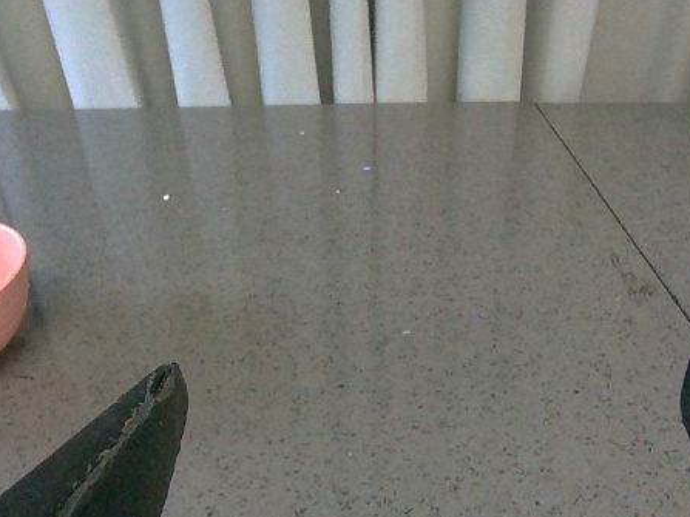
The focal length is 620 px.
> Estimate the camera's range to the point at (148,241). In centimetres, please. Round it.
About 46 cm
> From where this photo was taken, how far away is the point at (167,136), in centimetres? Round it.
About 63 cm
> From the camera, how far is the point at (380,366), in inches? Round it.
About 13 in
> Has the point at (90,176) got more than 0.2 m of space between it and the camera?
Yes
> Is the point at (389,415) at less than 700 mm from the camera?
Yes
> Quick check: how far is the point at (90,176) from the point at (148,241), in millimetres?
About 149 mm
